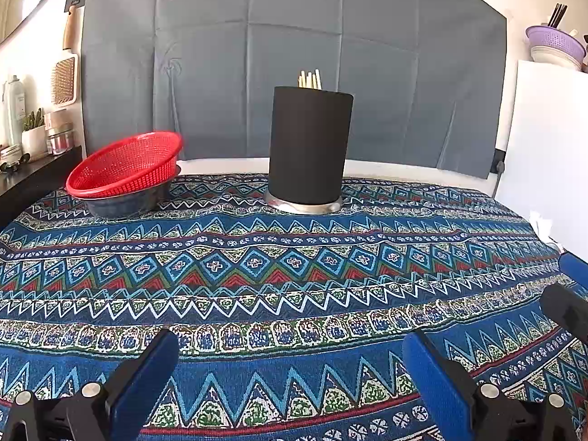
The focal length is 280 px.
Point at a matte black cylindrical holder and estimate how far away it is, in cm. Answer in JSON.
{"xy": [311, 120], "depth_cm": 31.1}
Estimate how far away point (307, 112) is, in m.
0.307
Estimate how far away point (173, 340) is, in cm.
10.0
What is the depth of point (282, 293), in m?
0.226
